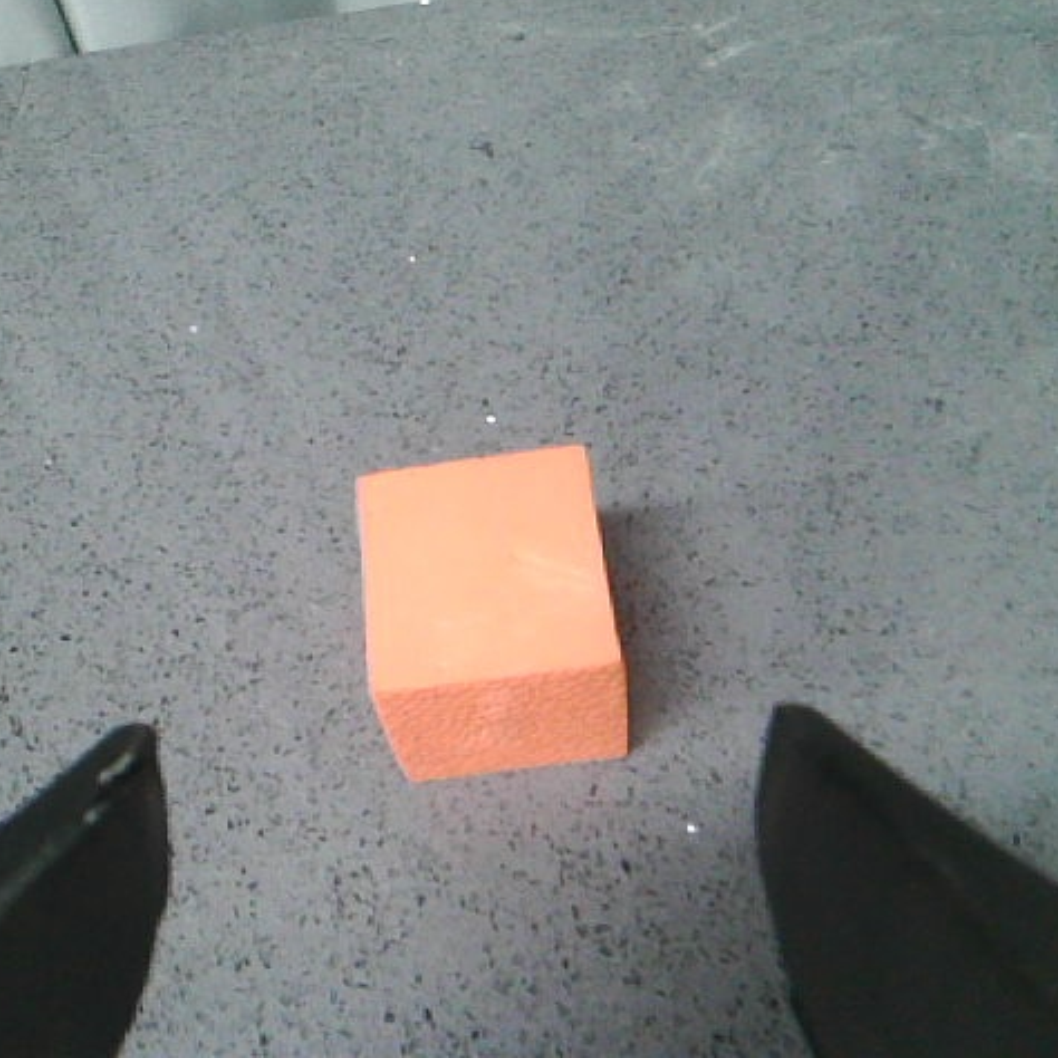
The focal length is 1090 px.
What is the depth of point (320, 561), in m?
0.34
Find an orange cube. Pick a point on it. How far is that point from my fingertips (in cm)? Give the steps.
Where the fingertips would meet: at (479, 795), depth ≈ 11.7 cm
Orange cube: at (492, 635), depth ≈ 24.6 cm
Forward = object depth − fingertip depth = 24.6 − 11.7 = 12.9 cm
Right of the fingertips ≈ 0.4 cm
Down from the fingertips ≈ -0.1 cm
Distance = √(forward² + right² + down²) = √(12.9² + 0.4² + (-0.1)²) = 12.9 cm
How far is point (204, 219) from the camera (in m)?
0.45
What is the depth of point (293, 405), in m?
0.38
